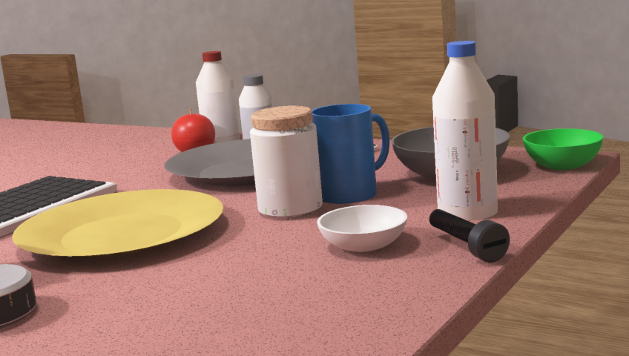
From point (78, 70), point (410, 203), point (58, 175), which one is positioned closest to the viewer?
point (410, 203)

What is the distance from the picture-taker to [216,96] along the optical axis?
1.384 m

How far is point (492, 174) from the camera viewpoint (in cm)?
95.5

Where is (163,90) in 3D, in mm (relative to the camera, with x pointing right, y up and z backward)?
(-678, 392, -3971)

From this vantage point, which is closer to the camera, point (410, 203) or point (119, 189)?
point (410, 203)

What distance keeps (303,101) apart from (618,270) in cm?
237.1

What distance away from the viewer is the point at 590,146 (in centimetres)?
108.4

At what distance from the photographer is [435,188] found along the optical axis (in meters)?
1.083

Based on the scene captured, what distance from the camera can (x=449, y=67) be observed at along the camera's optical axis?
3.086 feet

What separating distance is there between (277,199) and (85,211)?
0.245 meters

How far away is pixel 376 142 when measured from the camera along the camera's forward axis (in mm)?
1342

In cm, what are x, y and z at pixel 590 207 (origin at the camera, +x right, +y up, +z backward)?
(90.4, -9.6, -289.8)

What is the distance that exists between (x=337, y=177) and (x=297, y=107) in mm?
96

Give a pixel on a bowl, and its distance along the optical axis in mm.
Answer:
(563, 153), 1084 mm

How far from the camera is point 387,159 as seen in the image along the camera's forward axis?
1.241 meters

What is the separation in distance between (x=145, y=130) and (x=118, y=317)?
2.752ft

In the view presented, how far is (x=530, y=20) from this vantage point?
3917mm

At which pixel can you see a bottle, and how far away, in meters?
[465, 137], 0.933 meters

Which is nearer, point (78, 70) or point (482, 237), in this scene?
point (482, 237)
